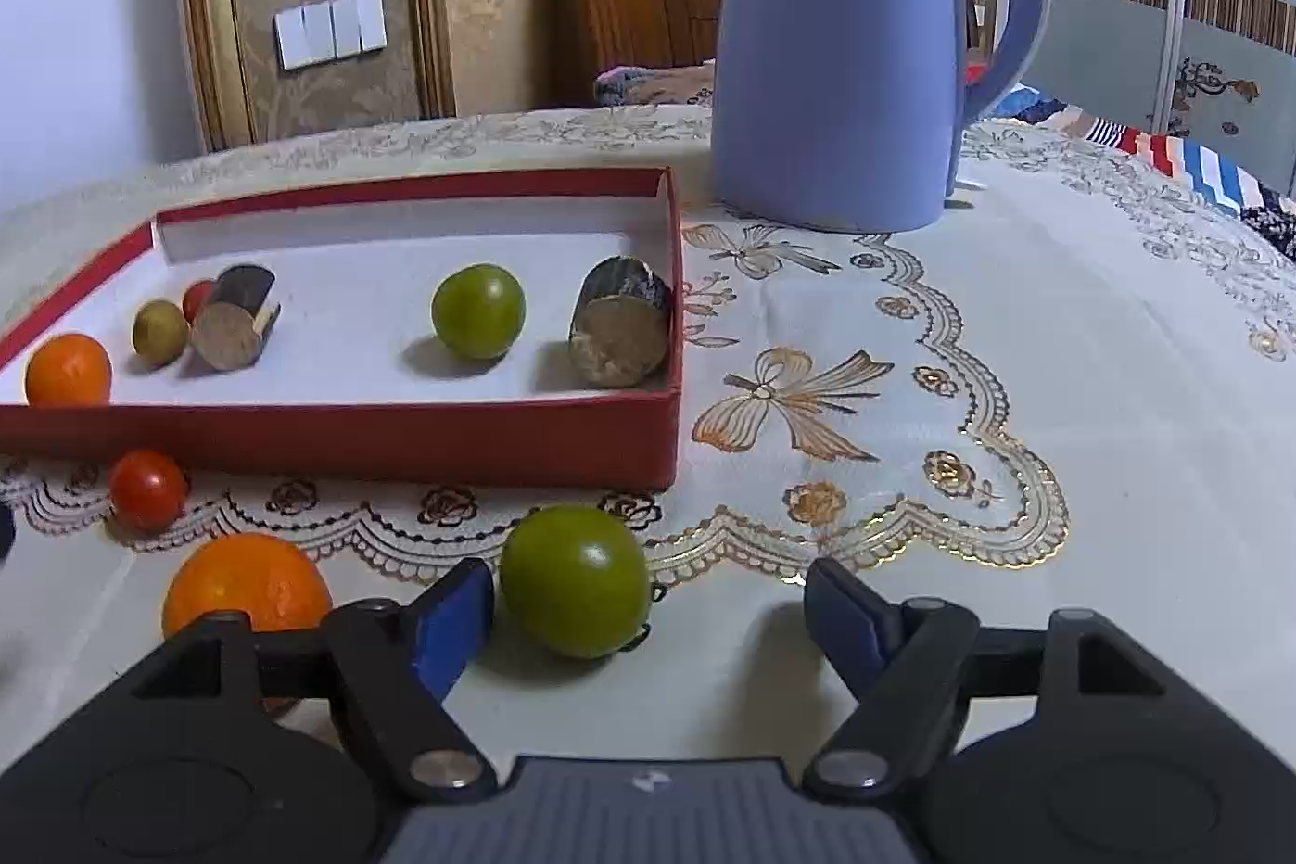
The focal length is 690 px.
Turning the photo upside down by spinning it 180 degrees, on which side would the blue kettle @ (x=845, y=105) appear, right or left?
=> left
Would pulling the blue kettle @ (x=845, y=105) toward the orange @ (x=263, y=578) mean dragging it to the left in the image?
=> yes
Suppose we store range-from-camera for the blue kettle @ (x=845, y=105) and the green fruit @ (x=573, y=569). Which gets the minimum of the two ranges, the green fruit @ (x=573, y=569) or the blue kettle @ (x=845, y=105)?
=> the green fruit
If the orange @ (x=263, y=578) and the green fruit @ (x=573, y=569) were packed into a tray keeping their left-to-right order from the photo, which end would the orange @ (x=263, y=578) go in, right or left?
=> left
